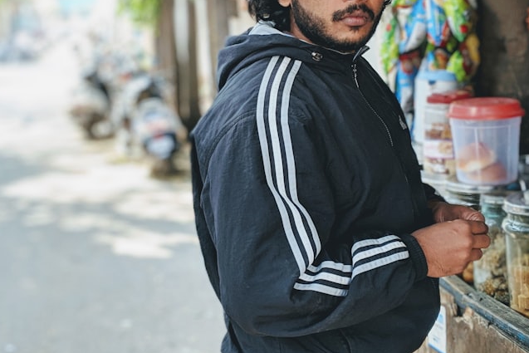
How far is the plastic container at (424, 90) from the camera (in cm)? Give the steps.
Edge pixels: (425, 69), (419, 144)
Real size ≈ 28.5 cm
Apparent size = √((425 - 419)² + (144 - 69)²) = 75 px
Focal length ≈ 850 px
Depth = focal length · real size / apparent size = 850 · 28.5 / 75 = 323.0 cm
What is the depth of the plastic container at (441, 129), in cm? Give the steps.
Edge pixels: (450, 91), (432, 177)
Real size ≈ 31.9 cm
Apparent size = √((450 - 432)² + (177 - 91)²) = 88 px
Depth = focal length · real size / apparent size = 850 · 31.9 / 88 = 308.1 cm
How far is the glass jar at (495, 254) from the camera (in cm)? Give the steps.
Edge pixels: (490, 191), (491, 296)
Real size ≈ 34.8 cm
Apparent size = √((491 - 490)² + (296 - 191)²) = 105 px
Depth = focal length · real size / apparent size = 850 · 34.8 / 105 = 281.7 cm
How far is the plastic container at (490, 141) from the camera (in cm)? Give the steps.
Edge pixels: (485, 97), (485, 185)
Real size ≈ 30.7 cm
Apparent size = 185 - 97 = 88 px
Depth = focal length · real size / apparent size = 850 · 30.7 / 88 = 296.5 cm
